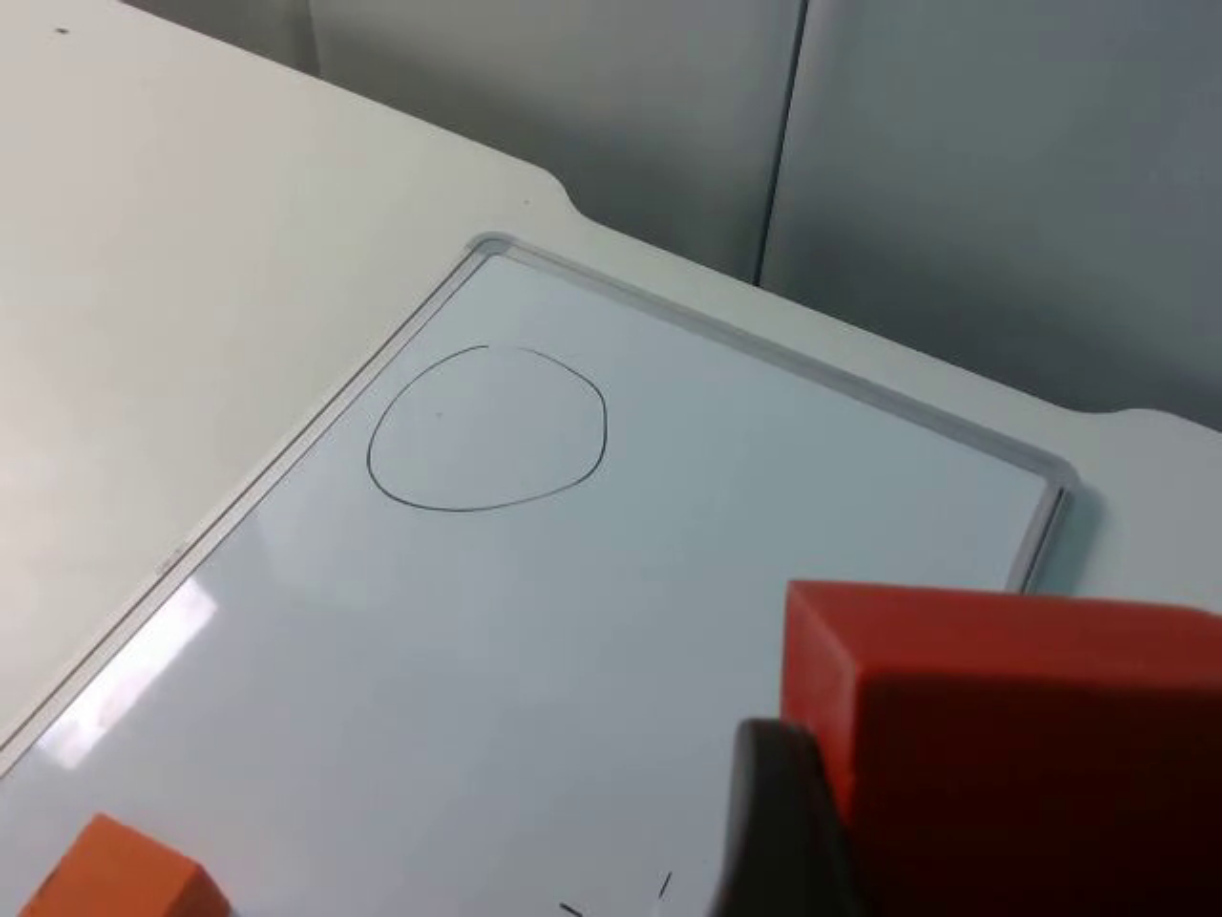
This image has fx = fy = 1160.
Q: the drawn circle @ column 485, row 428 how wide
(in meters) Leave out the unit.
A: 0.130
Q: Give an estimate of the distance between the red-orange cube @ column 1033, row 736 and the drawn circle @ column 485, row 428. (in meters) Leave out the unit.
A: 0.569
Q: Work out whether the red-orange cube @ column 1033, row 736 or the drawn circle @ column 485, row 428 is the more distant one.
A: drawn circle
